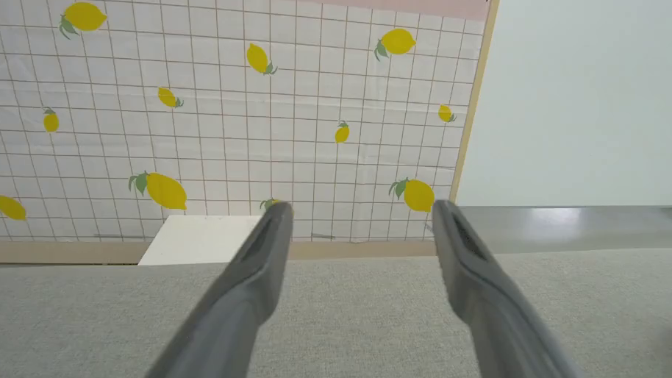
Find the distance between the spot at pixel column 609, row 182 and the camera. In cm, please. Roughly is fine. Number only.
119
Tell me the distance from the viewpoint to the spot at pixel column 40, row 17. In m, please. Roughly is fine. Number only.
0.66
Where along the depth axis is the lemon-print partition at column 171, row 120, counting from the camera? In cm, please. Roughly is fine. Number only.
77
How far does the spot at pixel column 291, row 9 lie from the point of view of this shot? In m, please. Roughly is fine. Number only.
0.71
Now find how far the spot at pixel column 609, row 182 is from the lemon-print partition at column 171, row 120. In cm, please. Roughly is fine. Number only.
136
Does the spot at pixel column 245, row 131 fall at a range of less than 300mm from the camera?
No.
